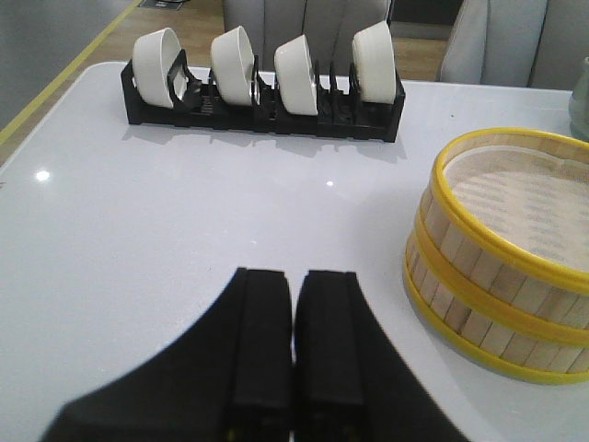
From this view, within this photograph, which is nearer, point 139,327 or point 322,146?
point 139,327

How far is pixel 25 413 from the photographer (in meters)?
0.342

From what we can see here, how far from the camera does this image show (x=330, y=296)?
0.103m

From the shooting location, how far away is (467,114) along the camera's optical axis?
2.545 feet

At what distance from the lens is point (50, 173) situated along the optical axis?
570mm

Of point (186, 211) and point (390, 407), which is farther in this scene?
point (186, 211)

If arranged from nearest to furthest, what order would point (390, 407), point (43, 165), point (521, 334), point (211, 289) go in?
point (390, 407), point (521, 334), point (211, 289), point (43, 165)

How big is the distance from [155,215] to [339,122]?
0.310 m

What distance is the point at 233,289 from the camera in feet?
0.341

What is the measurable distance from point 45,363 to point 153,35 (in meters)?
0.458

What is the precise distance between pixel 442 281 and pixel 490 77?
0.761 meters

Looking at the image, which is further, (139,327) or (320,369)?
(139,327)

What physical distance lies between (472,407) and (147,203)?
39.7 cm

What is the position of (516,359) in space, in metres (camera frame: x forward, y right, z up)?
(0.382, 0.186, -0.133)

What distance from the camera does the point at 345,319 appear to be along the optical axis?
9.5cm

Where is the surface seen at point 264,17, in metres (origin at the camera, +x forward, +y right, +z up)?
(1.451, -0.098, 0.587)

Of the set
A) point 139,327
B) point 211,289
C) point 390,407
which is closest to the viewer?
point 390,407

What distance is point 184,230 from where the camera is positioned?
507mm

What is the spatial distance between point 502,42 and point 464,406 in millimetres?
861

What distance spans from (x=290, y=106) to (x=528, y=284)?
1.380 ft

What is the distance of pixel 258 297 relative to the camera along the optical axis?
101 millimetres

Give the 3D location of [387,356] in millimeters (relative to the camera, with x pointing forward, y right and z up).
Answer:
(85, 17, -29)

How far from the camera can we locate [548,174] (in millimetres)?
467
